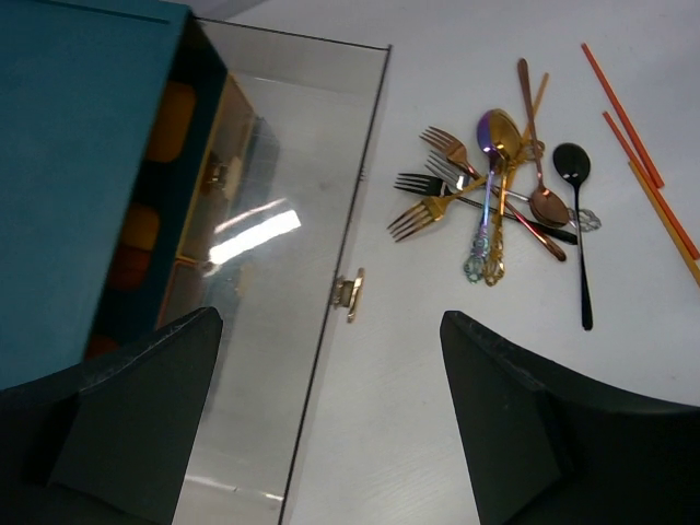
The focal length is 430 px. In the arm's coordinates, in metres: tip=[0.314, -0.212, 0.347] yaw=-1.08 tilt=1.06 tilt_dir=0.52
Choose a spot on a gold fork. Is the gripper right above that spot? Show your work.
Gold fork: pixel (431, 208)
Where the gripper would land: (360, 336)
Offset right in the image ≈ 0.078 m
Offset up in the image ≈ 0.135 m
Image right, in the arm's axes = (cos(yaw), sin(yaw)) = (cos(-1.08), sin(-1.08)) = (0.471, -0.882)
Image up, in the arm's axes = (-sin(yaw), cos(yaw)) = (0.882, 0.471)
Move = offset right × image right + offset up × image up = 0.078 × (0.471, -0.882) + 0.135 × (0.882, 0.471) = (0.156, -0.005) m
Goal = tip + move = (0.314, -0.212) + (0.156, -0.005) = (0.470, -0.217) m
Length of the move = √(0.156² + (-0.005)²) = 0.156 m
Lined up (within 0.02 m)? 0.156 ≥ 0.02, so no
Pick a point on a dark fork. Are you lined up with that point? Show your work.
Dark fork: pixel (413, 183)
Where the gripper would land: (360, 336)
Offset right in the image ≈ 0.062 m
Offset up in the image ≈ 0.171 m
Image right, in the arm's axes = (cos(yaw), sin(yaw)) = (cos(-1.08), sin(-1.08)) = (0.471, -0.882)
Image up, in the arm's axes = (-sin(yaw), cos(yaw)) = (0.882, 0.471)
Move = offset right × image right + offset up × image up = 0.062 × (0.471, -0.882) + 0.171 × (0.882, 0.471) = (0.180, 0.026) m
Goal = tip + move = (0.314, -0.212) + (0.180, 0.026) = (0.494, -0.186) m
Length of the move = √(0.180² + 0.026²) = 0.182 m
Lined up (within 0.02 m)? 0.182 ≥ 0.02, so no
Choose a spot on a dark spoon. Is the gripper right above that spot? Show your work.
Dark spoon: pixel (572, 163)
Where the gripper would land: (360, 336)
Offset right in the image ≈ 0.236 m
Offset up in the image ≈ 0.188 m
Image right, in the arm's axes = (cos(yaw), sin(yaw)) = (cos(-1.08), sin(-1.08)) = (0.471, -0.882)
Image up, in the arm's axes = (-sin(yaw), cos(yaw)) = (0.882, 0.471)
Move = offset right × image right + offset up × image up = 0.236 × (0.471, -0.882) + 0.188 × (0.882, 0.471) = (0.277, -0.120) m
Goal = tip + move = (0.314, -0.212) + (0.277, -0.120) = (0.591, -0.332) m
Length of the move = √(0.277² + (-0.120)²) = 0.302 m
Lined up (within 0.02 m)? 0.302 ≥ 0.02, so no
